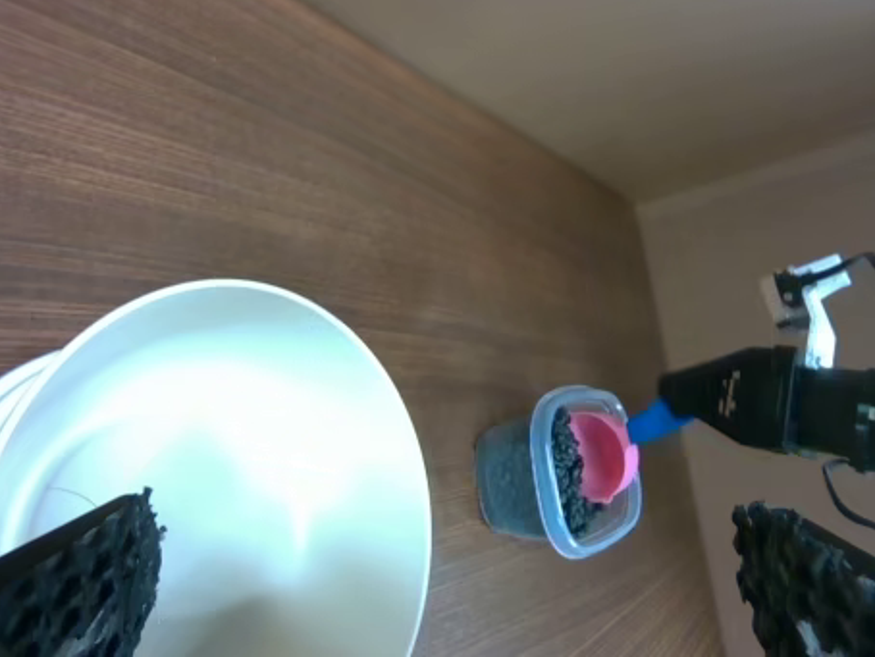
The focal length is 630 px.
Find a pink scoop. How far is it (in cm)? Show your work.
Position in the image: (609, 455)
Edges: (600, 413), (613, 496)
Apparent span = √((613 − 600)² + (496 − 413)²) = 84 px
Actual span ≈ 6.6 cm
Depth = focal length × actual span / apparent span = 630 × 6.6 / 84 = 49.5 cm
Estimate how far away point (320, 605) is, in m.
0.26
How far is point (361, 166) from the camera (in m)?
0.45
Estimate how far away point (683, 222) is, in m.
0.90
